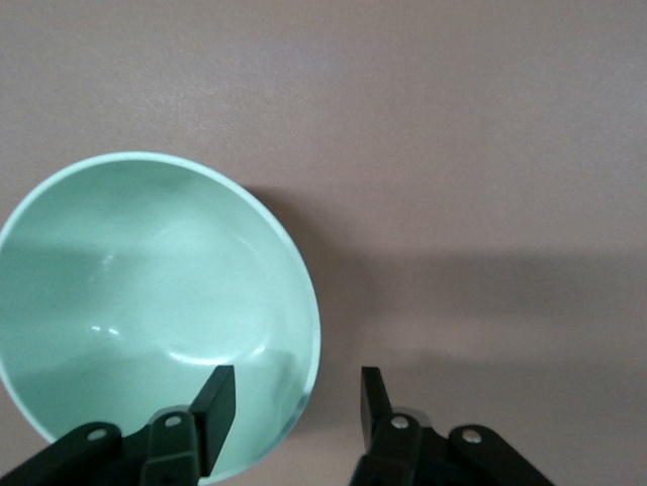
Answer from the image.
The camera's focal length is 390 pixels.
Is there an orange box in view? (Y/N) N
